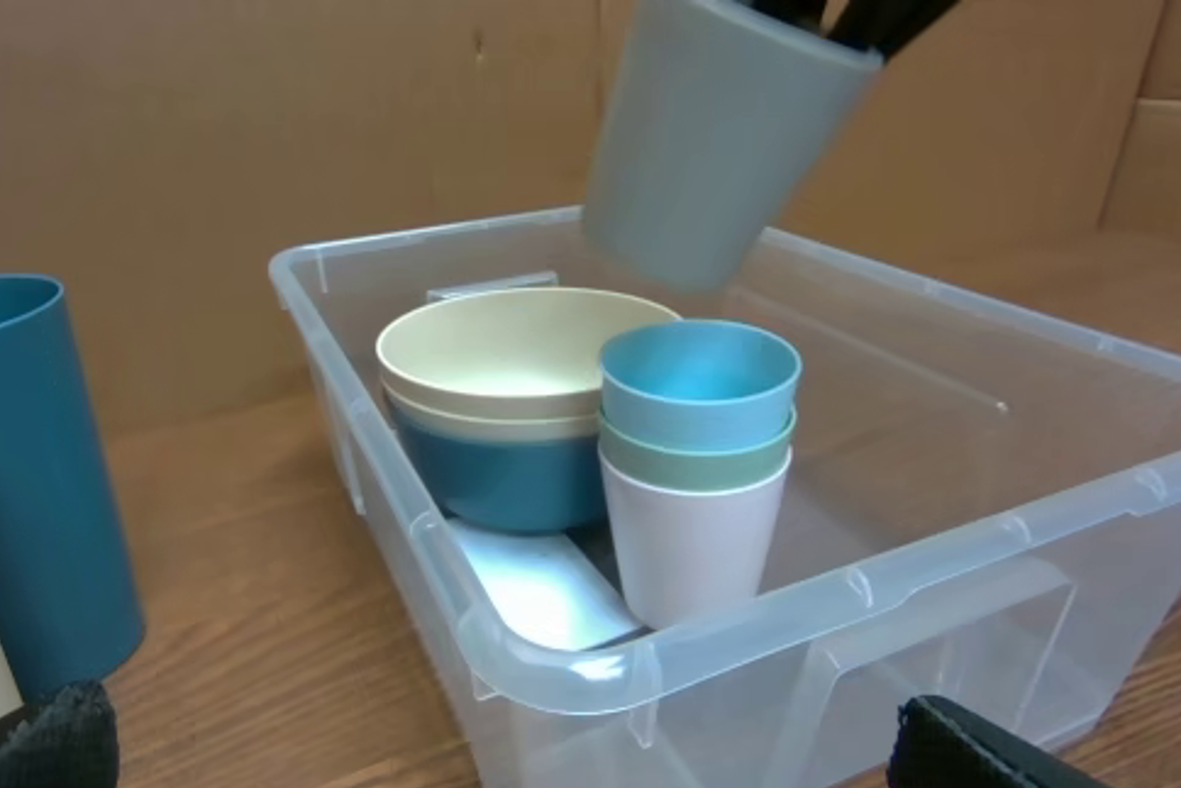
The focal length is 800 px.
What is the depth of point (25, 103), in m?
0.472
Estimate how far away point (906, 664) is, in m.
0.228
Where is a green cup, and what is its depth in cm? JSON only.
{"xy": [684, 472], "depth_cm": 29.2}
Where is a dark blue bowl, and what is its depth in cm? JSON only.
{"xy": [516, 486], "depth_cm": 38.3}
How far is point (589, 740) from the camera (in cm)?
19.0
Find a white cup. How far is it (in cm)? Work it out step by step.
Position in the image: (694, 537)
Edges: (615, 543), (769, 539)
Size in the image = sqrt((769 - 615)^2 + (543 - 539)^2) = 154 px
True size: about 6.1 cm
Distance from the camera = focal length * true size / size in the image = 800 * 6.1 / 154 = 31.7 cm
